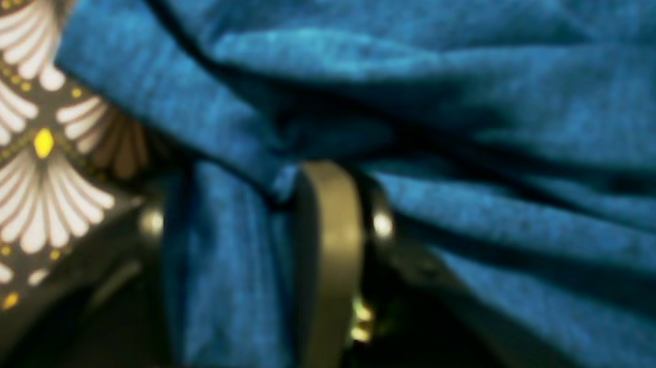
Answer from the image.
> dist the shirt seen at x=479, y=76 to the spot at x=568, y=246? No need to be exact.
The vector from the shirt seen at x=479, y=76 to the spot at x=568, y=246 has a length of 0.04 metres.
> What distance separates the shirt seen at x=479, y=76 from the camera? No need to be exact.
The distance from the camera to the shirt seen at x=479, y=76 comes out to 0.11 metres.
> What is the distance between the camera and the spot at x=568, y=246? No need to be exact.
The distance from the camera to the spot at x=568, y=246 comes out to 0.11 metres.
> Looking at this photo, what's the depth of the spot at x=607, y=157? No need to be exact.
Looking through the camera, the spot at x=607, y=157 is about 0.12 metres away.
> For this image, determine the depth of the spot at x=585, y=278. No need to be exact.
The estimated depth of the spot at x=585, y=278 from the camera is 0.12 metres.
